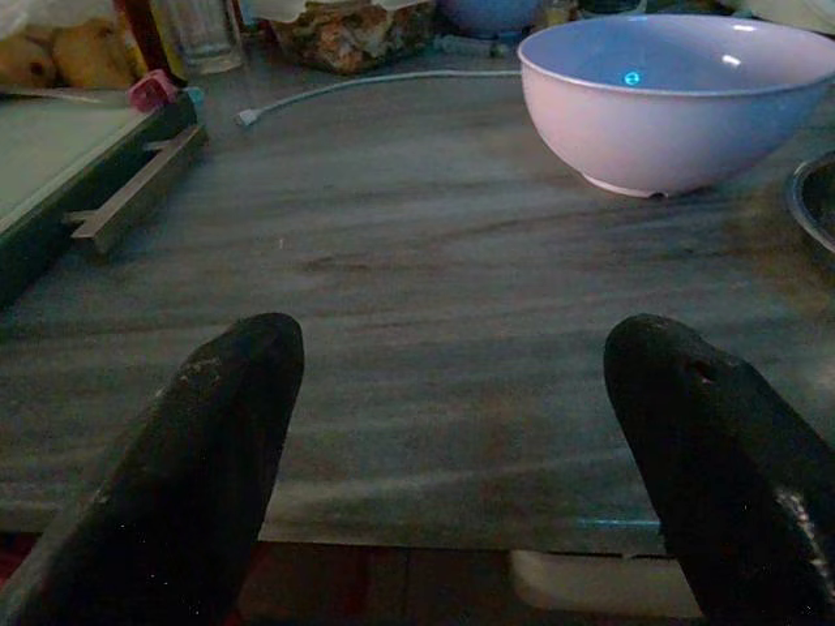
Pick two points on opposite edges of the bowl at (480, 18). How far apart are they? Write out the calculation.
True span ≈ 8.2 cm
Edge pixels: (449, 18), (534, 18)
Span in the image = 534 - 449 = 85 px
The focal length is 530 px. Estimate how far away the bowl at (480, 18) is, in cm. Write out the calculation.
Distance = focal length × true span / span in the image = 530 × 8.2 / 85 = 51.1 cm
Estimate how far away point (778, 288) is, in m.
0.203
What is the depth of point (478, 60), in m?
0.467
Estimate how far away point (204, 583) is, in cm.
6.4
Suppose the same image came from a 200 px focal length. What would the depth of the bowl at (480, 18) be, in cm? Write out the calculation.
Distance = focal length × true span / span in the image = 200 × 8.2 / 85 = 19.3 cm
